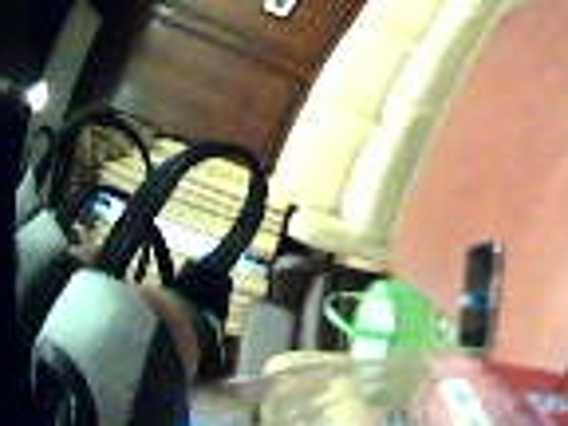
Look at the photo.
what is distance between pixel (506,313) and pixel (526,337)
[millimeters]
about 44mm
What depth does the camera see pixel (534,353) at? [millimeters]
about 235mm
What's the z-distance of pixel (538,360) from the camera? [millimeters]
about 227mm
Is the separation between pixel (542,120) and the camera under 200mm? Write 1 for yes and 0 for no.
0
camera-to-pixel (337,199) minus camera-to-pixel (506,313)? [millimeters]
about 1228mm
